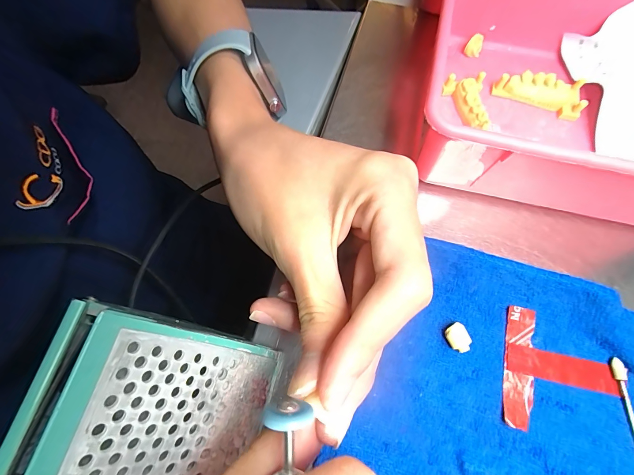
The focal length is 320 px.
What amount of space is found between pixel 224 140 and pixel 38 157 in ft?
0.489

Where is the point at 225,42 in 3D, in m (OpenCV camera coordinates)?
(-0.052, -0.112, 0.183)

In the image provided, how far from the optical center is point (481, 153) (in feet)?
0.498

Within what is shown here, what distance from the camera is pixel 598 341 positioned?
0.166 meters

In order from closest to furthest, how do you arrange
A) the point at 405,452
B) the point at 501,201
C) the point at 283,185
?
the point at 283,185
the point at 405,452
the point at 501,201

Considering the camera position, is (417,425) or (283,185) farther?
(417,425)

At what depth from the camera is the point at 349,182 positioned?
12.4 cm

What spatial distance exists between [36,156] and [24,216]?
1.56 inches

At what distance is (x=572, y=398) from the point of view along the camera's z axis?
0.160 meters

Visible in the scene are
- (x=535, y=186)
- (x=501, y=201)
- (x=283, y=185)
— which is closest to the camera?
(x=283, y=185)

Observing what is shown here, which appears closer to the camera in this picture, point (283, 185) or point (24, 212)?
point (283, 185)

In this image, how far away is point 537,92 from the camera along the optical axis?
0.215 m

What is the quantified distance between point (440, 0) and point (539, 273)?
20.5 cm

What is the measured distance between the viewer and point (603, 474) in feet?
0.490

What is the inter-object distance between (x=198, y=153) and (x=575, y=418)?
1353 mm

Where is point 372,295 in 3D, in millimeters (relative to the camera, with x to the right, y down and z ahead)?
(18, 18, 102)

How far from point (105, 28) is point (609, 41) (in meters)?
0.356

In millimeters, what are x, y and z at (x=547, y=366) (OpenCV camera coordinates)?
(118, 66, 164)

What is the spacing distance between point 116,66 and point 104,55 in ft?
0.074

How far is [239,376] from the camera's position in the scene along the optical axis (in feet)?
0.530

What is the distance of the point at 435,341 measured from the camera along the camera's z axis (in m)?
0.171

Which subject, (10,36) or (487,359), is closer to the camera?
(487,359)

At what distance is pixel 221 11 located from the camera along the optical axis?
0.216 m
